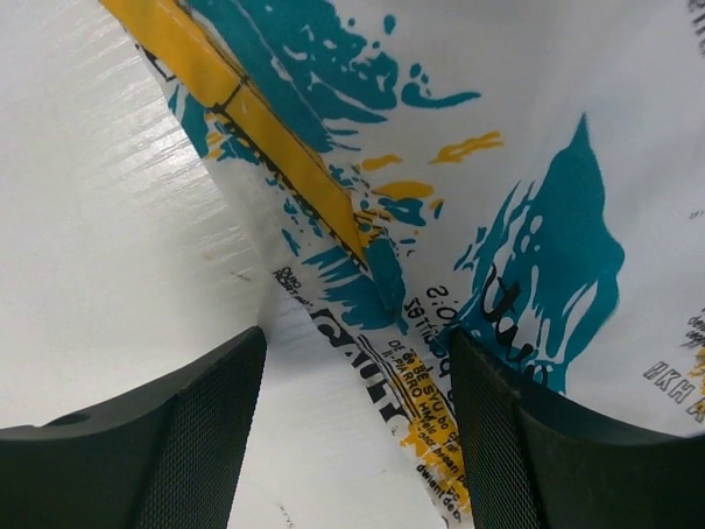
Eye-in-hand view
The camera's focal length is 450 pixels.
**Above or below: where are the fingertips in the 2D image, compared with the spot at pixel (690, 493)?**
Above

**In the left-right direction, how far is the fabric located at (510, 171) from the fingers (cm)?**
Right 4.4 cm

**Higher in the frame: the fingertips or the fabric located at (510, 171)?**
The fabric located at (510, 171)

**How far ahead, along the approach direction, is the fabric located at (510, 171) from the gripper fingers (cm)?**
1.8 cm

